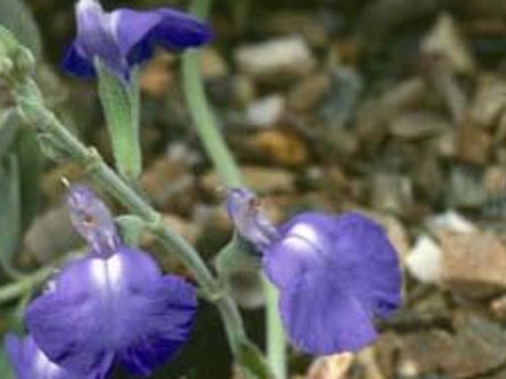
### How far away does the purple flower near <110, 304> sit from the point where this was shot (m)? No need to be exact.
It's roughly 0.41 metres from the lens.

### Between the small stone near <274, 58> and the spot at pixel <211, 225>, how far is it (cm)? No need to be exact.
About 6 centimetres, straight-line.

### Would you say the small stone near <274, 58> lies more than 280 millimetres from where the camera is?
Yes.

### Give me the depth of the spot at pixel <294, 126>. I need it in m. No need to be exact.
Roughly 0.53 metres from the viewpoint.

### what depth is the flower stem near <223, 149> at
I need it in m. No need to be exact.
0.49 metres.

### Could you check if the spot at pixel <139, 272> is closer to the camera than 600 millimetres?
Yes.

